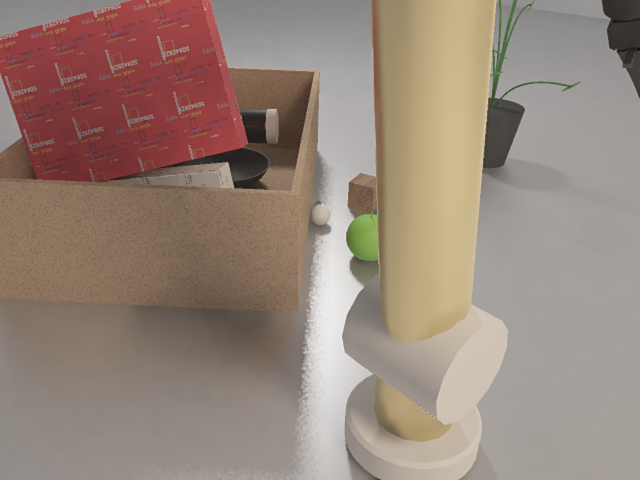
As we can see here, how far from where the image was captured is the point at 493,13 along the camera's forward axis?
0.377 meters

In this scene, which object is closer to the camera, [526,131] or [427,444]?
[427,444]

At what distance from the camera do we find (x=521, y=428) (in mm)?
632

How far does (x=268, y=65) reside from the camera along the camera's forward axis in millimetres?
1968

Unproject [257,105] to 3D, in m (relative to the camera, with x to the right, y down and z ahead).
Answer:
(-0.130, -0.281, 1.267)

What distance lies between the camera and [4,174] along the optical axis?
792mm

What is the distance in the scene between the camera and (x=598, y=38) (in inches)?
100.74

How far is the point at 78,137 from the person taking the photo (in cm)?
83.0

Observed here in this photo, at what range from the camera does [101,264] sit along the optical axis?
2.533 feet

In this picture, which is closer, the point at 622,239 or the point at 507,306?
the point at 507,306

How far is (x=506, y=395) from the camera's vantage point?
26.52 inches

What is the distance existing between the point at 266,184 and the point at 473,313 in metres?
0.690

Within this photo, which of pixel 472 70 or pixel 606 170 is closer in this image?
pixel 472 70

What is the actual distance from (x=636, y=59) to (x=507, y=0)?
298.6 cm

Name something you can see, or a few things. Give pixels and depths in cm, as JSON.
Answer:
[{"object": "block", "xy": [362, 193], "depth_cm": 105.0}]

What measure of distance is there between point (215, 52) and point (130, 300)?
34.3 centimetres

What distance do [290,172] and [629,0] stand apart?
2.343 ft

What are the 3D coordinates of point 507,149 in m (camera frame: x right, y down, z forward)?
(0.384, -0.185, 1.243)
